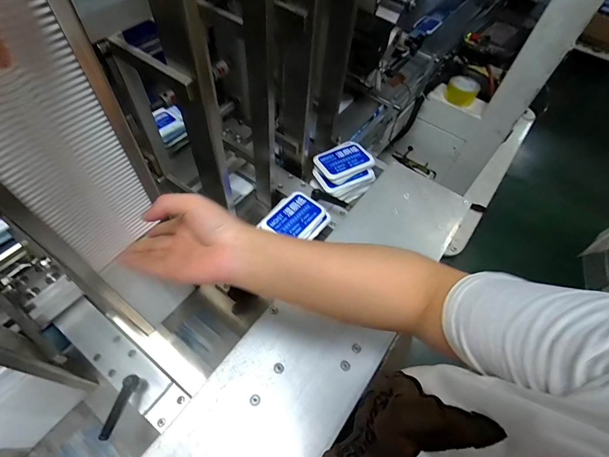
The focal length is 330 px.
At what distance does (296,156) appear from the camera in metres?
0.65

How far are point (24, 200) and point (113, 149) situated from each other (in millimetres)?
79

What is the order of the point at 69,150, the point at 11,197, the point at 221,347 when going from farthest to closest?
the point at 221,347
the point at 69,150
the point at 11,197

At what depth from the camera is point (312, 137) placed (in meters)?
0.76

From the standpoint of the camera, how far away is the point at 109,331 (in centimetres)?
47.4

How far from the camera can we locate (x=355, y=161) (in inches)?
25.72

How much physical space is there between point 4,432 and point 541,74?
4.176 ft

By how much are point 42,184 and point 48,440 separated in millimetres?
386

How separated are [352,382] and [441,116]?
0.95 metres

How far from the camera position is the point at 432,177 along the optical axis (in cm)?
125.6

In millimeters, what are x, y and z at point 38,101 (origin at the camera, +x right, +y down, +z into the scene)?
(-190, -91, 236)

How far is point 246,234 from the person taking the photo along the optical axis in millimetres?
308

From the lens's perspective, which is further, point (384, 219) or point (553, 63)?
point (553, 63)

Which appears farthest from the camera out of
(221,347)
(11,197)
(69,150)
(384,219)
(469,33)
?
(469,33)

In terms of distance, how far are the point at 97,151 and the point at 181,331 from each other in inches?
13.06

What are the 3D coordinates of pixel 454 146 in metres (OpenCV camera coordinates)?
(0.518, -0.284, 1.139)

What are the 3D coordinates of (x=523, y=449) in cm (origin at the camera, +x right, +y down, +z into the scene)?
(12.2, 12.4, 18.5)

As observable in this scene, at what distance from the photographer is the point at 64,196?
28.7 centimetres

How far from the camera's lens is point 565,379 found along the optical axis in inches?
7.78

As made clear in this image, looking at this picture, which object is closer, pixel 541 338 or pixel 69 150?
pixel 541 338

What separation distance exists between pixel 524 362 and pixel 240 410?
0.35 metres

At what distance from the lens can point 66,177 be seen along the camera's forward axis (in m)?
0.28

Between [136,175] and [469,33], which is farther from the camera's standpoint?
[469,33]
